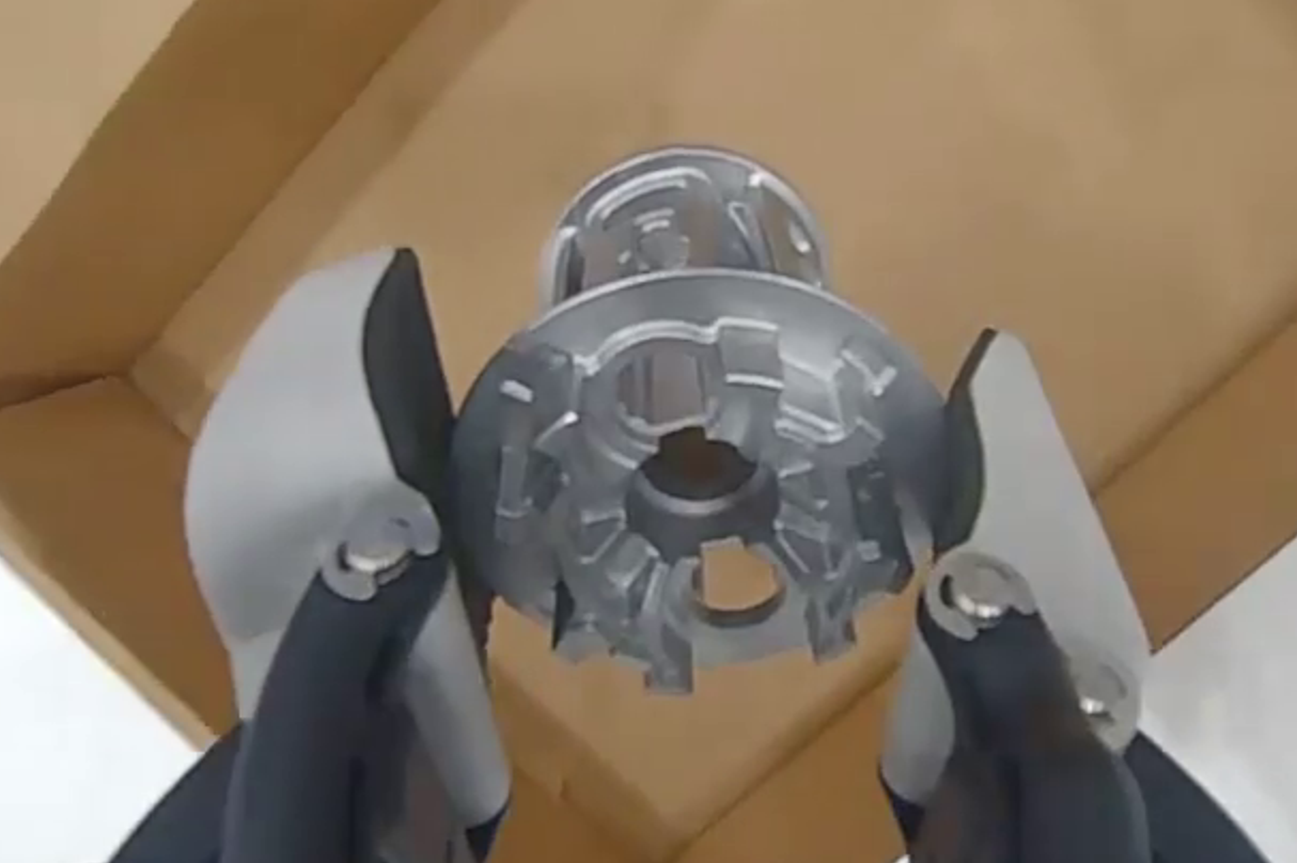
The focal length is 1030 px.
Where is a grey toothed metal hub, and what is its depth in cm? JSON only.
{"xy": [693, 471], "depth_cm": 12.7}
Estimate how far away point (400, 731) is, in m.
0.089
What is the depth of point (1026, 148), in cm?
24.2
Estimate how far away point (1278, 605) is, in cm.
25.0
